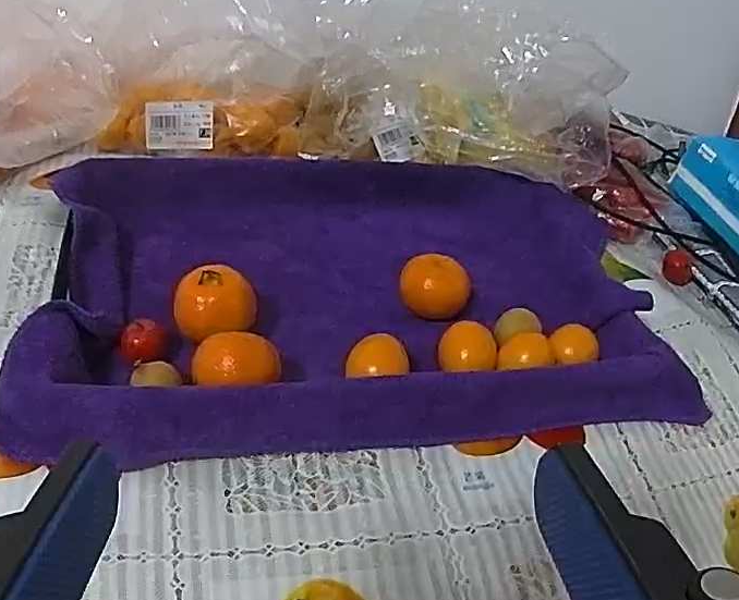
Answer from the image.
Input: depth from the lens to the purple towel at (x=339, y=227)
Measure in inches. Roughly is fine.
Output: 18
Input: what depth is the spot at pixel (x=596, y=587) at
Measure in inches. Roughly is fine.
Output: 4
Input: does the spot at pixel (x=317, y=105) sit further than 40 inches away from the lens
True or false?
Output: false
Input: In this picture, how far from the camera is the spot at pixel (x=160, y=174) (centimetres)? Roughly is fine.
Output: 42
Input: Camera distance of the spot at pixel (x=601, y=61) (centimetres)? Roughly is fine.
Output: 38
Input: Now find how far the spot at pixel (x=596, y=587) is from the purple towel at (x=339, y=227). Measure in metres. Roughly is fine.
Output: 0.38
